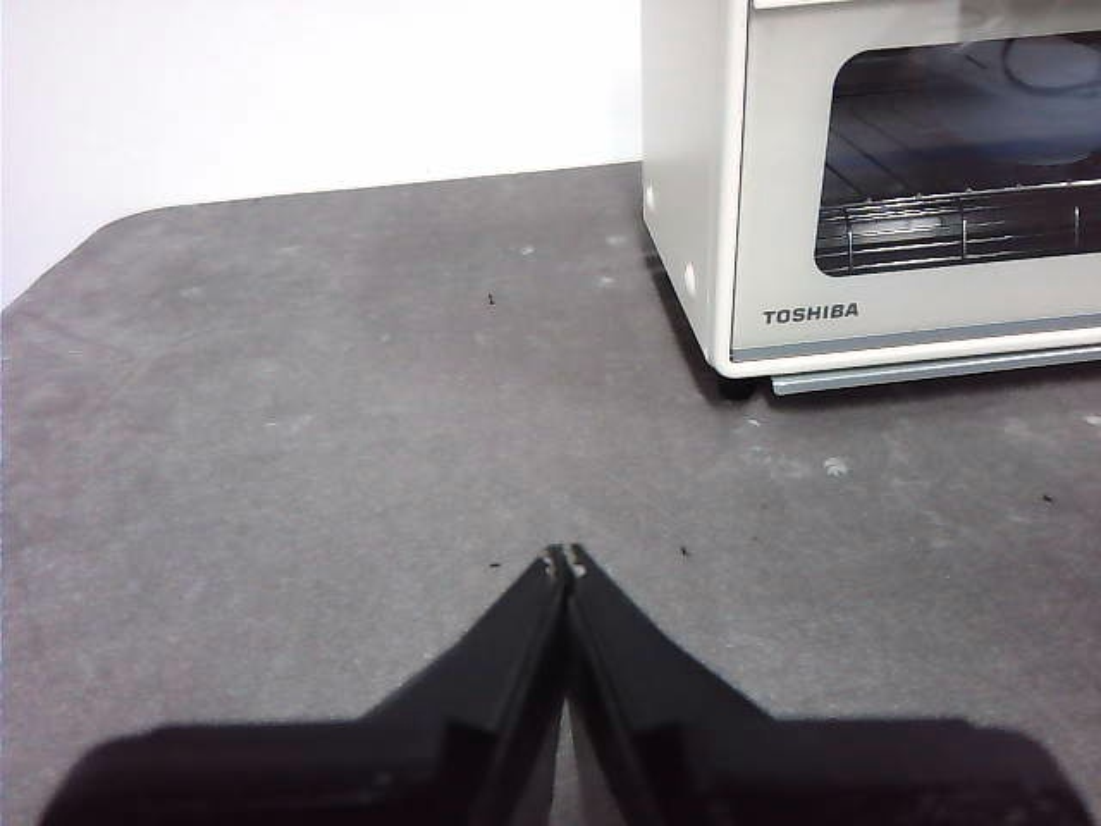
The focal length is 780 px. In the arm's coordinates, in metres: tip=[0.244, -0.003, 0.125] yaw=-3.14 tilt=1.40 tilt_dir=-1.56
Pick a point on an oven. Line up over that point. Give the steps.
Oven: at (783, 207)
Going straight down, the gripper lands: below the picture
Offset right in the picture ≈ 0.085 m
Offset up in the picture ≈ 0.218 m
Picture right, in the arm's axes = (cos(yaw), sin(yaw)) = (cos(-3.14), sin(-3.14)) = (-1.000, -0.002)
Picture up, in the arm's axes = (-sin(yaw), cos(yaw)) = (0.002, -1.000)
Move = offset right · picture right + offset up · picture up = 0.085 · (-1.000, -0.002) + 0.218 · (0.002, -1.000) = (-0.085, -0.218) m
Target = tip + move = (0.244, -0.003) + (-0.085, -0.218) = (0.159, -0.221) m
Length of the move = √((-0.085)² + (-0.218)²) = 0.234 m
Already lined up (within 0.02 m)? 0.234 ≥ 0.02, so no
